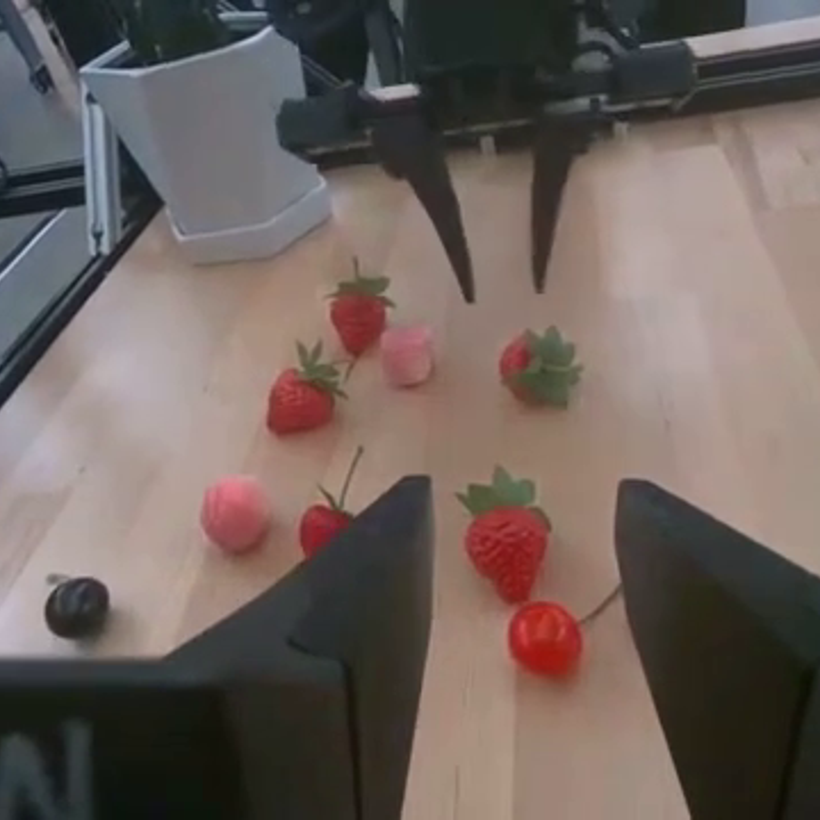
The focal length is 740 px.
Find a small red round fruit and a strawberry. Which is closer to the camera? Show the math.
Small red round fruit: at (545, 638), depth ≈ 25.1 cm
Strawberry: at (509, 547), depth ≈ 27.8 cm
Depths: 25.1 < 27.8
Answer: small red round fruit
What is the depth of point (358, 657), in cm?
6.6
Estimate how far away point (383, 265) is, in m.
0.50
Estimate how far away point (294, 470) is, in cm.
36.7
